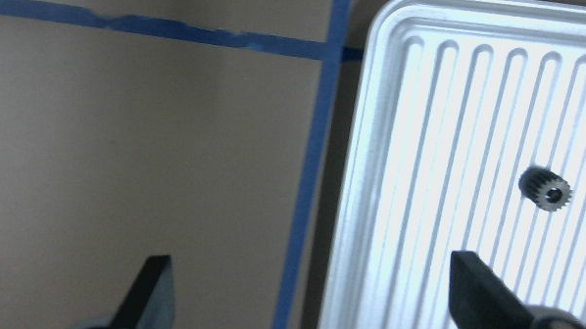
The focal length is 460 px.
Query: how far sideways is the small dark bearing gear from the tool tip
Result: 140 mm right
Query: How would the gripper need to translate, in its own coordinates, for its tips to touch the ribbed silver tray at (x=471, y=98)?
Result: 100 mm right, 47 mm up, 105 mm forward
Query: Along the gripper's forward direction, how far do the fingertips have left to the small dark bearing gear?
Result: 100 mm
